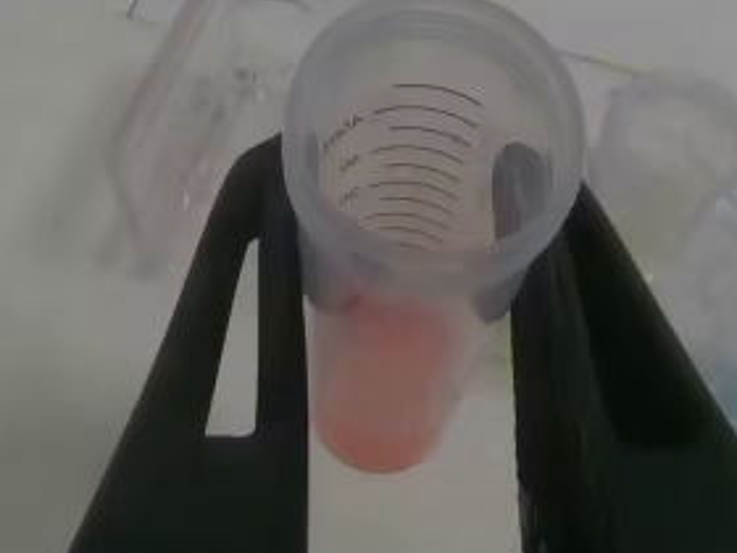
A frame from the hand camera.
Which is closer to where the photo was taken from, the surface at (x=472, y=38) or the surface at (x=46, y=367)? The surface at (x=472, y=38)
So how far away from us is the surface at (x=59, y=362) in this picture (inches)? ~10.7 in
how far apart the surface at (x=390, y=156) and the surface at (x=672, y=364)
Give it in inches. ~2.0 in
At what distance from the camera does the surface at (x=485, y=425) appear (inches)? ~10.7 in
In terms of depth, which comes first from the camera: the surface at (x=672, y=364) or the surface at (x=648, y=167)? The surface at (x=672, y=364)
